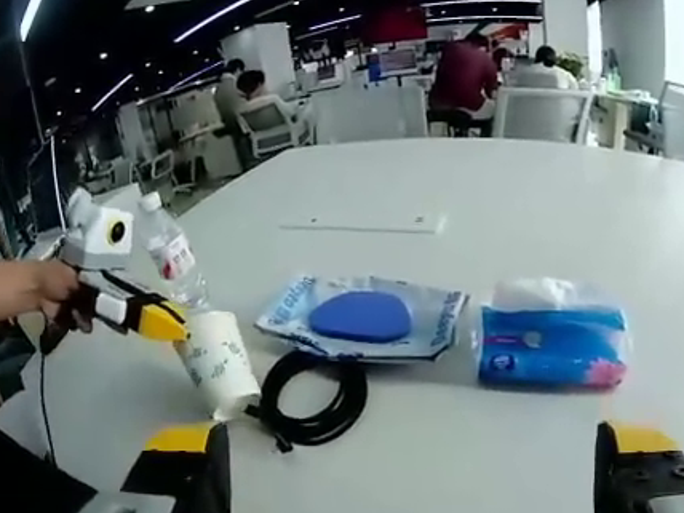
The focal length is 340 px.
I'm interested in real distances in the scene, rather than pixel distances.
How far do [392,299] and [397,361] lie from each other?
0.095 meters

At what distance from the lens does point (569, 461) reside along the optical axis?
0.612 ft

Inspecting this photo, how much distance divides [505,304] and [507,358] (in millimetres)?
49

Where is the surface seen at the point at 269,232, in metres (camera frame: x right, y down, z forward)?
(-0.144, -0.048, 0.657)

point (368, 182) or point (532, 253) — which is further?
point (368, 182)

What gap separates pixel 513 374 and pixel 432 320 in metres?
0.105

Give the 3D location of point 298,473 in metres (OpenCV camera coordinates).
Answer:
(-0.045, 0.181, 0.243)

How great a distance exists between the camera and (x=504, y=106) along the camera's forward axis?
1.148 metres

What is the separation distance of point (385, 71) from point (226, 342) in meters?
3.236

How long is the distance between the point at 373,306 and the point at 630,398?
0.294 meters

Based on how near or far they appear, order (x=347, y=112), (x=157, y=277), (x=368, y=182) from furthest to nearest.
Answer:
(x=347, y=112) → (x=368, y=182) → (x=157, y=277)

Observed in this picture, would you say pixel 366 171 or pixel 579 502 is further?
pixel 366 171

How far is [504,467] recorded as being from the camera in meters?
0.204

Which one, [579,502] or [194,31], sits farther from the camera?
[194,31]

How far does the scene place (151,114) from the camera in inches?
182.78

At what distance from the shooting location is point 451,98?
209.7 cm

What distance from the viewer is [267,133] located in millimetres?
2792

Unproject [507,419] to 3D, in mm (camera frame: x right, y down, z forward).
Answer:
(137, 140, 238)

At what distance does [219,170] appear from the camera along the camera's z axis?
168.17 inches

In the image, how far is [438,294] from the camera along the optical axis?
0.370m

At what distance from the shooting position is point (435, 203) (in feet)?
2.032

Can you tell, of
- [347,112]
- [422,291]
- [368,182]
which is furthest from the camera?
[347,112]

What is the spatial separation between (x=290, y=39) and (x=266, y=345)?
570.4 centimetres
